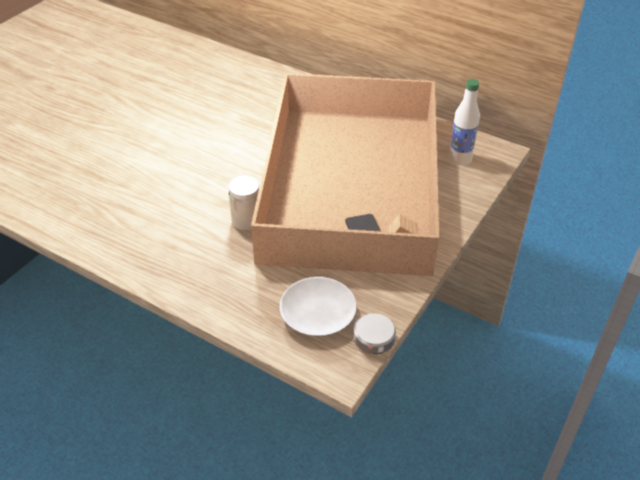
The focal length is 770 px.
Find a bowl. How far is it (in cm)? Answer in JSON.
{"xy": [317, 306], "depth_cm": 163.3}
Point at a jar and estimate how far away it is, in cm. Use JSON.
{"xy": [243, 201], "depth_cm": 173.7}
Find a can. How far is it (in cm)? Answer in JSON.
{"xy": [374, 334], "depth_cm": 154.0}
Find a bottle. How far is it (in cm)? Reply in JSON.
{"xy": [465, 126], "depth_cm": 189.5}
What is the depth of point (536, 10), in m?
1.921
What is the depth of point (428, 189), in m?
1.907
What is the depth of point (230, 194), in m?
1.751
